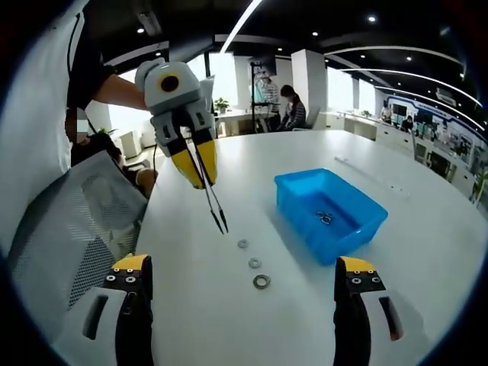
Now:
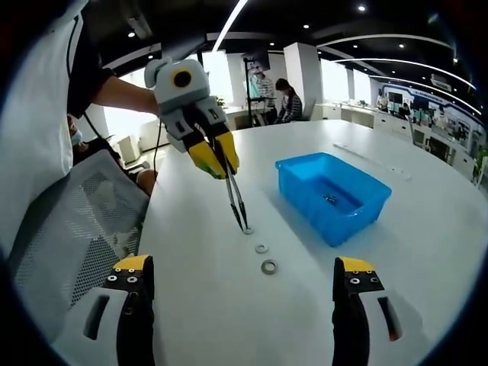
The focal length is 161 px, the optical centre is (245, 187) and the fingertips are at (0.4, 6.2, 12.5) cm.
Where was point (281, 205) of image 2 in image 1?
[278, 220]
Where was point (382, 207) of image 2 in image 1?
[377, 229]
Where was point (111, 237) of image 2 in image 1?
[107, 233]
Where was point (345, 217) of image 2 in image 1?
[338, 239]
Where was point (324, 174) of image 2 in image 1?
[322, 189]
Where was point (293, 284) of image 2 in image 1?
[285, 298]
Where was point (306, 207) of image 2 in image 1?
[301, 224]
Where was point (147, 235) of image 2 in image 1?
[145, 237]
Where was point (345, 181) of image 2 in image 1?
[342, 198]
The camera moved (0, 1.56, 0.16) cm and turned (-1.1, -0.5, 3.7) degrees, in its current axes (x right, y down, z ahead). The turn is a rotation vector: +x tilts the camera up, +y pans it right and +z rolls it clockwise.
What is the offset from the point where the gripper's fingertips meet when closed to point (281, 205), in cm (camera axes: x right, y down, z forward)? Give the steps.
In image 1: (278, 220)
Lens distortion: small
Without the rotation = (278, 220) rotated by (1.1, 0.5, -3.7) degrees = (281, 215)
Shift in y = 215 − 205 = 10 px
Pixels from centre = 215 − 187 = 28 px
Depth = (focal length × move down − pixels from centre × move ahead) / shift = (161 × 1.56 − 28 × 0.16) / 10 = (251.16 − 4.48) / 10 = 246.68 / 10 = 24.7 cm
Right of the camera ≈ 5.7 cm
Down from the camera ≈ 2.8 cm
Offset = (right, down, depth) − fingertips = (5.7, 2.8, 24.7) − (0.4, 6.2, 12.5) = (5.3, -3.4, 12.2) cm
Between the fingers? no
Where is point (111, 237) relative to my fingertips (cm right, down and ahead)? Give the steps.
In image 1: (107, 233)
Lens distortion: too large to triangulate
Depth ≈ 18.1 cm
Right of the camera ≈ -21.2 cm
Down from the camera ≈ 8.0 cm
Offset = (right, down, depth) − fingertips = (-21.2, 8.0, 18.1) − (0.4, 6.2, 12.5) = (-21.6, 1.8, 5.6) cm
Between the fingers? no
